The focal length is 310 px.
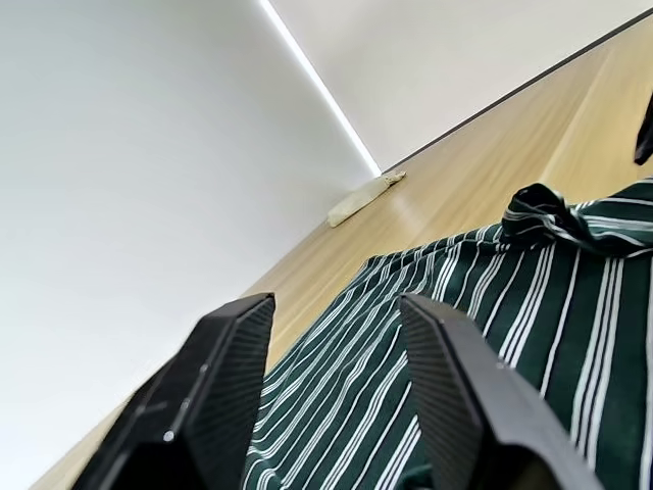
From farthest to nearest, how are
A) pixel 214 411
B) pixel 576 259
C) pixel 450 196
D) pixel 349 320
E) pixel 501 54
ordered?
pixel 501 54 > pixel 450 196 > pixel 349 320 > pixel 576 259 > pixel 214 411

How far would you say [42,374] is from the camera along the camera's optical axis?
50.3 centimetres

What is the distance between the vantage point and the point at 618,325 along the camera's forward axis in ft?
0.48

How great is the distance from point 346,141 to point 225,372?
100.5cm

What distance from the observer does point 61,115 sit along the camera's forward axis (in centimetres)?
57.8

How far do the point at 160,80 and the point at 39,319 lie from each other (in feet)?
1.79

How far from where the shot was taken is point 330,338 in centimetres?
33.5

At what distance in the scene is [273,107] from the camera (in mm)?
848

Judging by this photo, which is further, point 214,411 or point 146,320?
point 146,320

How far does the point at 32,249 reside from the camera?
20.43 inches

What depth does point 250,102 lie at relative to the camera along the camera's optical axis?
811mm

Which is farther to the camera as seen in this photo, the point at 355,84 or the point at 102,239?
the point at 355,84

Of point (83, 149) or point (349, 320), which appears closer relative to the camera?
point (349, 320)

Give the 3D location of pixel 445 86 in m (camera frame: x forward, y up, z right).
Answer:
(0.804, 0.464, 0.297)

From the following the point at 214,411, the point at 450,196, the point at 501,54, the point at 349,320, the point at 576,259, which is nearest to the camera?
the point at 214,411

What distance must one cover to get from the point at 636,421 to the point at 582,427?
0.02m

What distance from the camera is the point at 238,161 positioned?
2.514 ft

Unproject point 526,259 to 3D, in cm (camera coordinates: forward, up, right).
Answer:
(21.7, 0.4, 13.8)

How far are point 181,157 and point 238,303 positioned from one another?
72.4cm

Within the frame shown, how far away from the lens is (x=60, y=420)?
1.664ft

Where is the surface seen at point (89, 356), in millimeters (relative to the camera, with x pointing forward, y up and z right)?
(543, -161, -424)

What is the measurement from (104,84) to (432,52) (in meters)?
0.75

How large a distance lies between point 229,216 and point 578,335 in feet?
2.31
